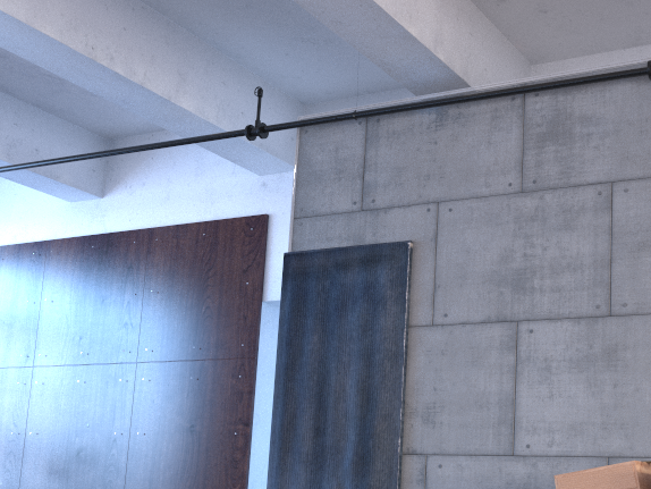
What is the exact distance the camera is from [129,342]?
26.4 ft

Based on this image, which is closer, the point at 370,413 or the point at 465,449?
the point at 465,449

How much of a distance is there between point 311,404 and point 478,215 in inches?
55.9

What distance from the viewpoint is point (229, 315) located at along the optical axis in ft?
24.8

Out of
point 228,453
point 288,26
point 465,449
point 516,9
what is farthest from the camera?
point 228,453

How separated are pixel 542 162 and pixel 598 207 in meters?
0.42

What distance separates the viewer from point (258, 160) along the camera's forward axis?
292 inches

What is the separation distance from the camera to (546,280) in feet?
16.7

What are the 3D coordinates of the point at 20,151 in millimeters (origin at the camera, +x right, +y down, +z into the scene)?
(-2275, -685, 8039)

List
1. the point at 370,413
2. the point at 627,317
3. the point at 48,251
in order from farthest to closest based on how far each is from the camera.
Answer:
the point at 48,251 > the point at 370,413 > the point at 627,317

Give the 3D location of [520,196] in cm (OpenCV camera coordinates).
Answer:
(103, -26, 529)

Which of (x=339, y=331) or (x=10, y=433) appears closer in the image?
(x=339, y=331)

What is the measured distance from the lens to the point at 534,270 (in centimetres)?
513

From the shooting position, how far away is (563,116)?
207 inches

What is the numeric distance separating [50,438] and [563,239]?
195 inches

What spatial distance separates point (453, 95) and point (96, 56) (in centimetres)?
203

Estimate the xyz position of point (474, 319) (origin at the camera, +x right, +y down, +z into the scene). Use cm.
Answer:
(79, 39, 526)

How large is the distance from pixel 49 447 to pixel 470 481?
4.38 meters

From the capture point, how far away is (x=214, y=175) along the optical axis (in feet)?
26.3

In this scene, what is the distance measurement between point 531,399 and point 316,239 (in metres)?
1.69

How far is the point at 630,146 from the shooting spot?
5.01 metres

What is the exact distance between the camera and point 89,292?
8.44 metres

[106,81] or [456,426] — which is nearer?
[456,426]
